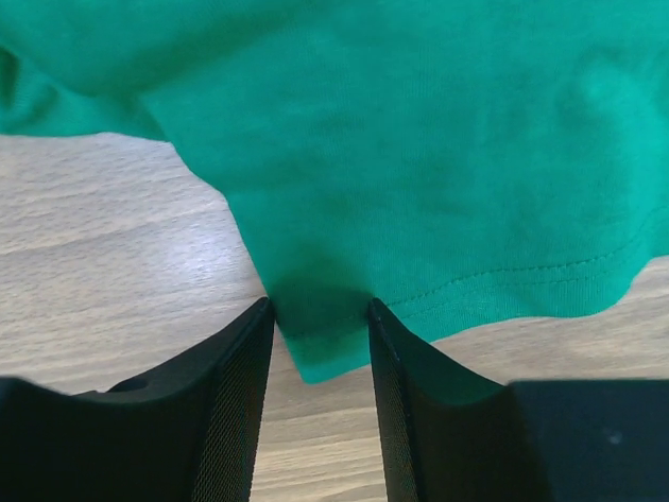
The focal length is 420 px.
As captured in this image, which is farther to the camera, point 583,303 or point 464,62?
point 583,303

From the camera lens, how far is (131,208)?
0.14 metres

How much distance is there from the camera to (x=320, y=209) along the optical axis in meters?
0.13

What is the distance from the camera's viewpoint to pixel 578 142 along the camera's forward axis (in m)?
0.12

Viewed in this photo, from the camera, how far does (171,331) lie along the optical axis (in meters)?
0.16

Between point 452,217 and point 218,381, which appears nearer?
point 218,381

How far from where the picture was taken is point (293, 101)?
0.12m

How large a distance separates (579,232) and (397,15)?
0.09m

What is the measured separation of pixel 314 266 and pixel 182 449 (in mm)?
85

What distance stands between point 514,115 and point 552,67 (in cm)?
1.6

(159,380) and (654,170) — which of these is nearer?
(159,380)

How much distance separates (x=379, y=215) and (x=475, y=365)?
77 mm

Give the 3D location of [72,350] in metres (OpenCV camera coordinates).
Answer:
(-0.102, 0.039, 0.161)

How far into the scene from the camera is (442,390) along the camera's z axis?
0.07m

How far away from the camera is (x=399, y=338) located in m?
0.10

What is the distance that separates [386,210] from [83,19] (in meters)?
0.10

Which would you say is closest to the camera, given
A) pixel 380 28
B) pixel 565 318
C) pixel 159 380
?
pixel 159 380

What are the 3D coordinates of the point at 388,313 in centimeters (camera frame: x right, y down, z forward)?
(1.6, 1.9, 12.6)

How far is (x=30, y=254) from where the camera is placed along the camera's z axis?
0.14 m

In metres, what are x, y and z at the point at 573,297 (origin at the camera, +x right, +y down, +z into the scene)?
(0.084, 0.016, 0.144)

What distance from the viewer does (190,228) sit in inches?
5.54

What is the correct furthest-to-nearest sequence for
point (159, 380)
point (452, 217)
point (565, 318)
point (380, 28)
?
point (565, 318) > point (452, 217) > point (380, 28) > point (159, 380)

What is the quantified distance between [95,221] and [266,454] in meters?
0.12
